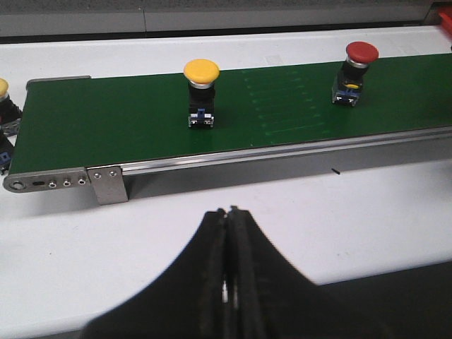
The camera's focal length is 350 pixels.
In the real world, how wide is the red button at (361,52), in mm? Tell me briefly. Somewhere near 36 mm.
With the gripper opened to 50 mm, will the yellow button at (201,70) fit between the fingers? Yes
How far back from the lens is the yellow button at (201,70), in mm? Tell me briefly. 373 mm, roughly.
From the camera, how far is the red button at (361,52), in mm? Tell me briefly. It's roughly 407 mm from the lens.
